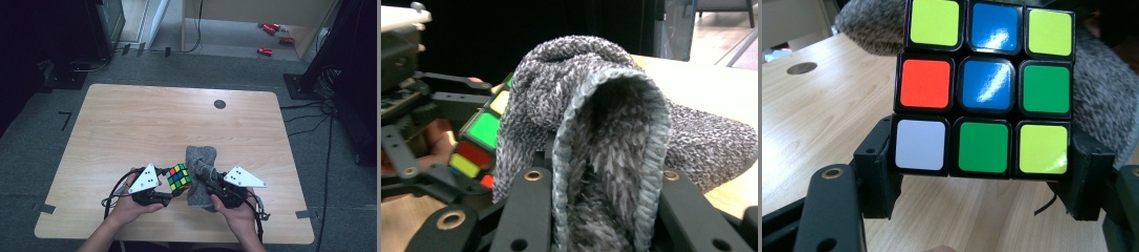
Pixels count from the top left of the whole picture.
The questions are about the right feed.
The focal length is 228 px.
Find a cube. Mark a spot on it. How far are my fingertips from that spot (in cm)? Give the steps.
Where the fingertips would meet: at (968, 138), depth ≈ 11.2 cm
Cube: at (985, 87), depth ≈ 8.0 cm
Ahead = object depth - fingertip depth = 8.0 - 11.2 = -3.2 cm
Right of the fingertips ≈ 0.3 cm
Down from the fingertips ≈ -2.0 cm
Total distance = √(ahead² + right² + down²) = √((-3.2)² + 0.3² + (-2.0)²) = 3.8 cm
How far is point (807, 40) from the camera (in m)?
1.618
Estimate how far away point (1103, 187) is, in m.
0.073
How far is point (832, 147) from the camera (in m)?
0.244
